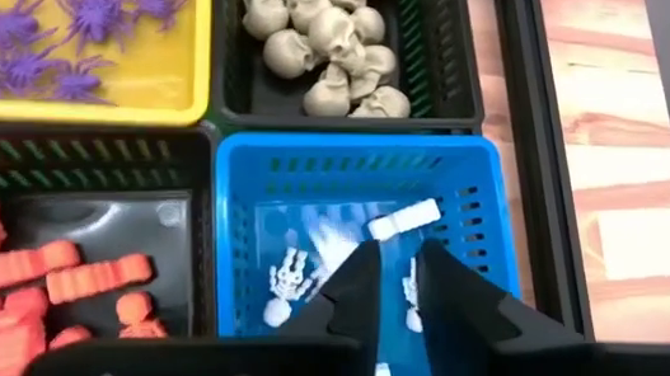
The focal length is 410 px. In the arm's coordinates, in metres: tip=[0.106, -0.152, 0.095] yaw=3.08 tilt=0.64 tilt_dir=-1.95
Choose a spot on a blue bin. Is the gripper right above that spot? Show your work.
Blue bin: at (244, 174)
Spot straight below the gripper: (341, 270)
Offset right in the image ≈ -0.045 m
Offset up in the image ≈ 0.034 m
Image right, in the arm's axes = (cos(yaw), sin(yaw)) = (cos(3.08), sin(3.08)) = (-0.998, 0.062)
Image up, in the arm's axes = (-sin(yaw), cos(yaw)) = (-0.062, -0.998)
Move = offset right · image right + offset up · image up = -0.045 · (-0.998, 0.062) + 0.034 · (-0.062, -0.998) = (0.043, -0.037) m
New position = tip + move = (0.106, -0.152) + (0.043, -0.037) = (0.149, -0.189) m
Distance to move = √(0.043² + (-0.037)²) = 0.057 m
Lined up (within 0.02 m)? 0.057 ≥ 0.02, so no
